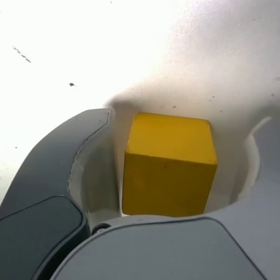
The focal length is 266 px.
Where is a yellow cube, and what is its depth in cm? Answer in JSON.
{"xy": [170, 164], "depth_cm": 11.5}
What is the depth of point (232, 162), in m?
0.16
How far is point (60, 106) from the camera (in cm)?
16.0
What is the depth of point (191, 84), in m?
0.14
